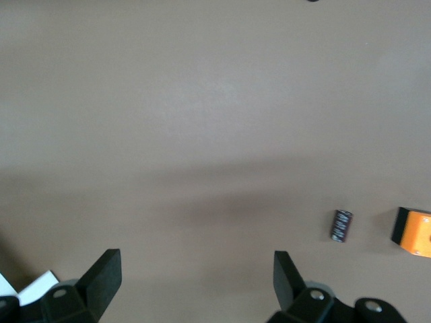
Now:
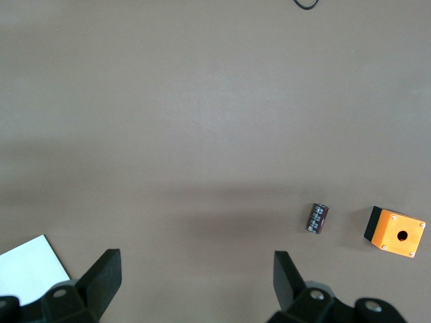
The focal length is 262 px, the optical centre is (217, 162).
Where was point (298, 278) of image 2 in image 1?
on the gripper
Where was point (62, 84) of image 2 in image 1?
[53, 107]
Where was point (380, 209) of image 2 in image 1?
[407, 210]
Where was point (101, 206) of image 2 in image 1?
[110, 234]
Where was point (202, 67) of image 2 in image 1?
[204, 76]
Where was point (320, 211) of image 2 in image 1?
[344, 219]
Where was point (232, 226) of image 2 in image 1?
[252, 242]
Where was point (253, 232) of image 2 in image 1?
[274, 246]
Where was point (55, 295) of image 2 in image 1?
on the gripper
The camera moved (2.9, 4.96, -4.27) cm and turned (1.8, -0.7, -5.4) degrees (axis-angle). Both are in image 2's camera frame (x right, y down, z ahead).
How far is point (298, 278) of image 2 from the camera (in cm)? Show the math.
Same point in image 1: it moves with the camera, so can't triangulate
Estimated depth ≈ 11.8 cm
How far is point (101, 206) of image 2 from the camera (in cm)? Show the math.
Same point in image 1: (110, 234)
Lens distortion: small
Without the rotation = (110, 234) rotated by (-1.8, 0.7, 5.4) degrees = (106, 232)
Shift in y = 232 - 206 = 26 px
Pixels from centre = 232 - 162 = 70 px
Depth = (focal length * move down - pixels from centre * move ahead) / shift = (262 * 4.96 - 70 * (-4.27)) / 26 = (1299.52 - (-298.9)) / 26 = 1598.42 / 26 = 61.5 cm
